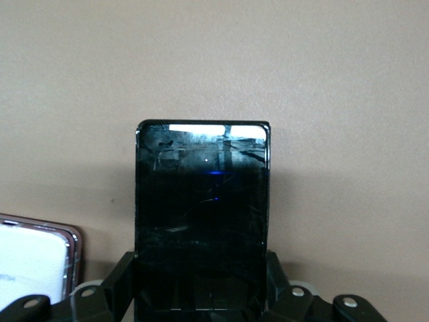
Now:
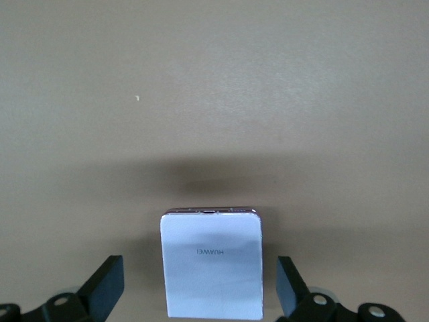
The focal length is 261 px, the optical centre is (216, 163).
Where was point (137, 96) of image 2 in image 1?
out of view
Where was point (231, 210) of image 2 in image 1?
[44, 226]
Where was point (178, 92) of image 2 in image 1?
[11, 70]
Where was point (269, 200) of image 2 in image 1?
[101, 223]
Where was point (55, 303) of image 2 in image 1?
on the gripper
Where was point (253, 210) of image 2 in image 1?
[72, 232]
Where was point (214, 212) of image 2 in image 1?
[20, 224]
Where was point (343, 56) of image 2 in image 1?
[211, 60]
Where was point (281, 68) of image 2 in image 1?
[135, 63]
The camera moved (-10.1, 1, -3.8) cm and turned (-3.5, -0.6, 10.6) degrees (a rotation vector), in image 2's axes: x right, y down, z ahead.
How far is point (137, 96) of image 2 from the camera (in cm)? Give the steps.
Same point in image 1: out of view, so can't triangulate
Depth by eye ~ 19.2 cm
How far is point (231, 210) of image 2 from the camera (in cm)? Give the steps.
Same point in image 1: (44, 226)
Lens distortion: small
With the camera's turn undone = (44, 226) rotated by (3.5, 0.6, -10.6) degrees = (63, 239)
Shift in x = 63 - 231 = -168 px
Pixels from centre = 63 - 216 = -153 px
Depth = (focal length * move right - pixels from centre * move ahead) / shift = (261 * (-10.1) - (-153) * (-3.8)) / (-168) = (-2636.1 - 581.4) / (-168) = -3217.5 / (-168) = 19.2 cm
